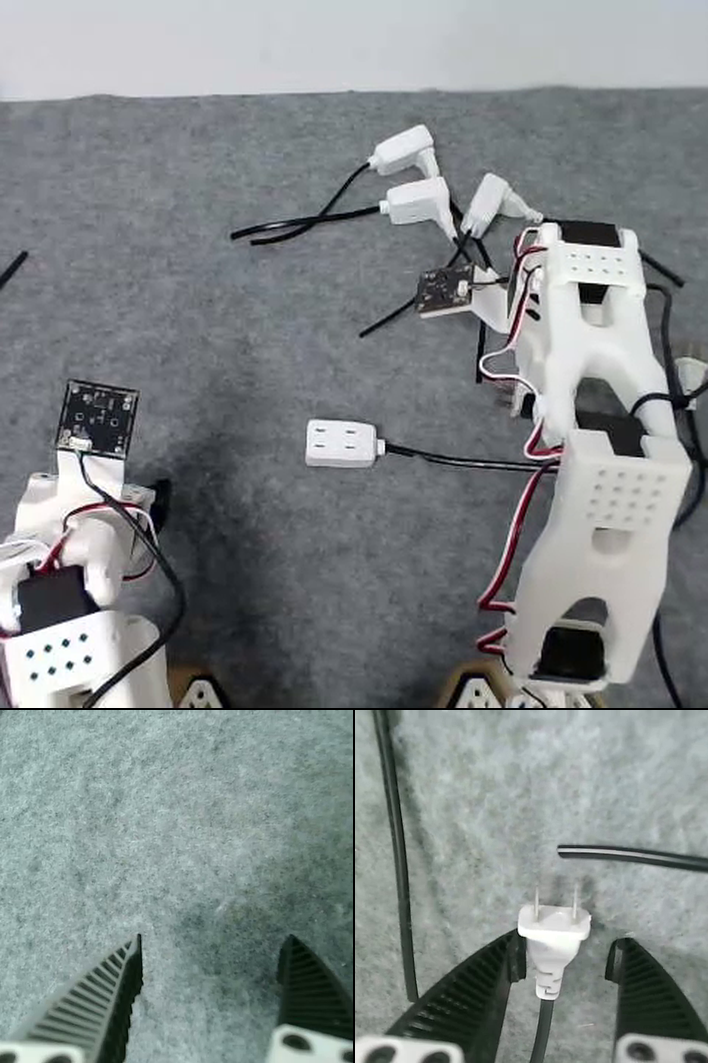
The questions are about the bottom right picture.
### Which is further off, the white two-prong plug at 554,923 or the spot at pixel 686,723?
The white two-prong plug at 554,923 is the more distant one.

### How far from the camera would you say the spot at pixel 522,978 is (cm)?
The depth is 11.8 centimetres.

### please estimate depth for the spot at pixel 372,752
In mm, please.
Its depth is about 114 millimetres.

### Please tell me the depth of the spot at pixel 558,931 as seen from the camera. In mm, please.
110 millimetres from the camera.

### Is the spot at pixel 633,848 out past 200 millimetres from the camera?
No.

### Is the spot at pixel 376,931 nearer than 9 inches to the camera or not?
Yes.

